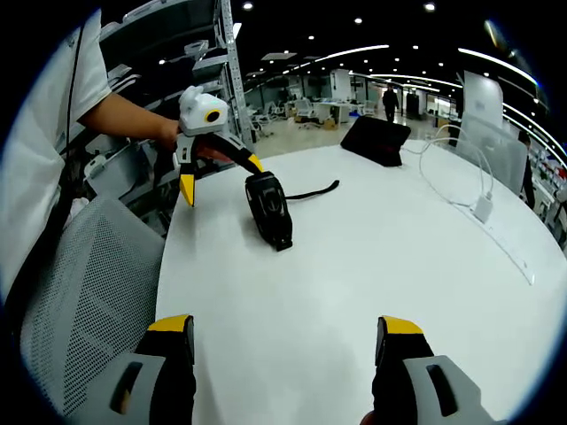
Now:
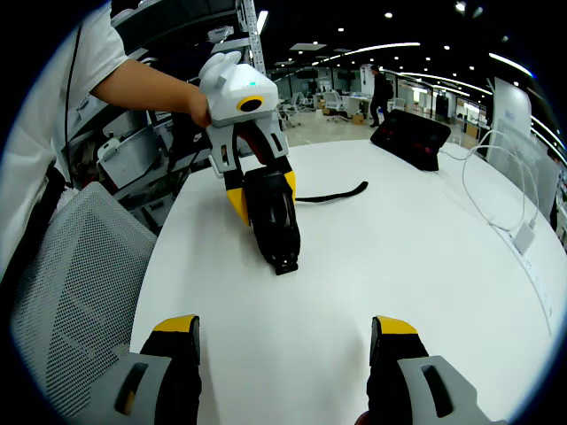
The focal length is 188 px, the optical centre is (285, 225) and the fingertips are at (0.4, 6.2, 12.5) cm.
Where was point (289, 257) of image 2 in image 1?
[285, 237]
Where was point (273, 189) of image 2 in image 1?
[270, 188]
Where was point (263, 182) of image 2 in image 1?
[261, 183]
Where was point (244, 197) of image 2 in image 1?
[247, 194]
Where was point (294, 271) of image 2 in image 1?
[290, 247]
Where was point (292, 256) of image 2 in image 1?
[287, 236]
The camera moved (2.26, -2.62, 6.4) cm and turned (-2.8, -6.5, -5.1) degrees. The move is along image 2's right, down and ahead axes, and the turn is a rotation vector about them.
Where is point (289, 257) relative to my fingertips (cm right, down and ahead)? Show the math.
Same point in image 1: (285, 237)
Lens distortion: small
With the camera's turn undone = (285, 237) rotated by (2.8, 6.5, 5.1) degrees = (306, 229)
Disparity in y = 229 - 257 = -28 px
Pixels from centre = 229 - 225 = 4 px
Depth = (focal length * move down - pixels from centre * move ahead) / disparity = (188 * (-2.62) - 4 * 6.4) / (-28) = (-492.56 - 25.6) / (-28) = -518.16 / (-28) = 18.5 cm
Right of the camera = (x - centre x) * depth / focal length = (289 - 285) * 18.5 / 188 = 0.4 cm
Down from the camera = (y - centre y) * depth / focal length = (257 - 225) * 18.5 / 188 = 3.1 cm
Offset = (right, down, depth) - fingertips = (0.4, 3.1, 18.5) - (0.4, 6.2, 12.5) = (0.0, -3.1, 6.0) cm
Between the fingers? no
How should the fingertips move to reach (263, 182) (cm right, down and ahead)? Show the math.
Same point in image 1: (261, 183)
Lens distortion: small
With the camera's turn undone = (261, 183) rotated by (2.8, 6.5, 5.1) degrees = (287, 173)
Disparity in x = 287 - 263 = 24 px
Pixels from centre = 287 - 285 = 2 px
Depth = (focal length * move right - pixels from centre * move ahead) / disparity = (188 * 2.26 - 2 * 6.4) / 24 = (424.88 - 12.8) / 24 = 412.08 / 24 = 17.2 cm
Right of the camera = (x - centre x) * depth / focal length = (263 - 285) * 17.2 / 188 = -2.0 cm
Down from the camera = (y - centre y) * depth / focal length = (182 - 225) * 17.2 / 188 = -3.9 cm
Offset = (right, down, depth) - fingertips = (-2.0, -3.9, 17.2) - (0.4, 6.2, 12.5) = (-2.4, -10.1, 4.7) cm
Between the fingers? no
